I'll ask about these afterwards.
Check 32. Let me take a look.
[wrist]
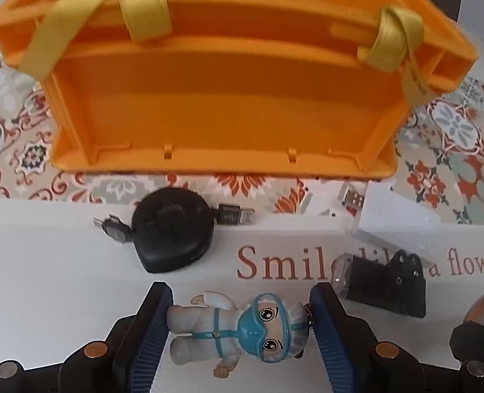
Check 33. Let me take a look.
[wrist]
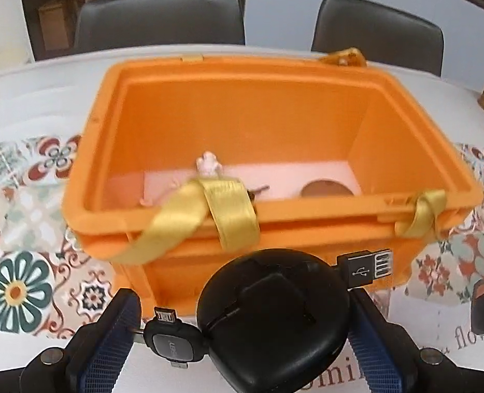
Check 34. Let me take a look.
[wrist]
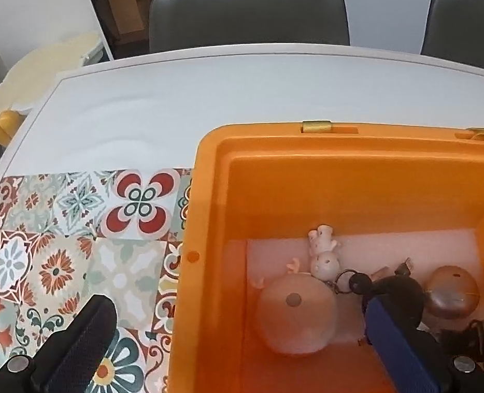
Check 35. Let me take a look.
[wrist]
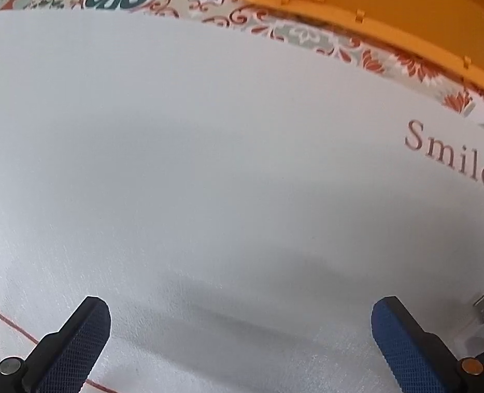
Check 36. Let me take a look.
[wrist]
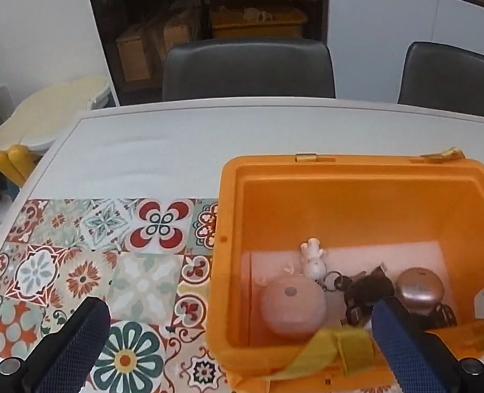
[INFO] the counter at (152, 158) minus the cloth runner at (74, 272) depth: 0.156 m
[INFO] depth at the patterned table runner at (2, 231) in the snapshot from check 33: 0.298 m
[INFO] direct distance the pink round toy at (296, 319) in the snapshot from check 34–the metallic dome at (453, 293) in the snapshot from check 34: 0.146 m
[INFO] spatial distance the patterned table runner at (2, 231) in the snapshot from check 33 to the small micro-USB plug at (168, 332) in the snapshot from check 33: 0.331 m
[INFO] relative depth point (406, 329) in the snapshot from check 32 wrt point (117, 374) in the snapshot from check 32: 0.132 m
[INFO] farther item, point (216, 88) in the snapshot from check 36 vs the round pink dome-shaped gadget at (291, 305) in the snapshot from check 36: Point (216, 88) in the snapshot from check 36
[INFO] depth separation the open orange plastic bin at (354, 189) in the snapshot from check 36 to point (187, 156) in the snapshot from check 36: 0.238 m
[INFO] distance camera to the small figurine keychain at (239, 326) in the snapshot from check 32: 0.097 m
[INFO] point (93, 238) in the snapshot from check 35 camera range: 0.176 m
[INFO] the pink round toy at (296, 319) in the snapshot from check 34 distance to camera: 0.232 m
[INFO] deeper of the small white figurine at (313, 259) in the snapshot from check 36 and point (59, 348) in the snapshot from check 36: The small white figurine at (313, 259) in the snapshot from check 36
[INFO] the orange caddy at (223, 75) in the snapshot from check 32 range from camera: 0.176 m
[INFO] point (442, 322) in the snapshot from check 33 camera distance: 0.260 m
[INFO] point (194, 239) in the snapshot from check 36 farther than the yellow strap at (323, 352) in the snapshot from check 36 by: 0.250 m
